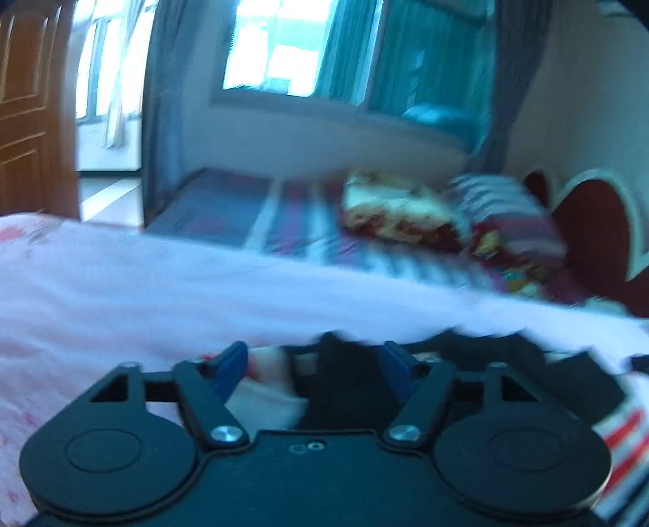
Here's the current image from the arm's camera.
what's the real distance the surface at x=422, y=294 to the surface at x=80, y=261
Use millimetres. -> Somewhere around 379 millimetres.
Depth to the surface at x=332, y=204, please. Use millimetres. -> About 1368 millimetres from the camera.
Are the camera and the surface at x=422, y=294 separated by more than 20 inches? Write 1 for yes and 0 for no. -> 0
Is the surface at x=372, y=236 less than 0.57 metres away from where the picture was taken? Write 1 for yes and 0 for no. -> 0
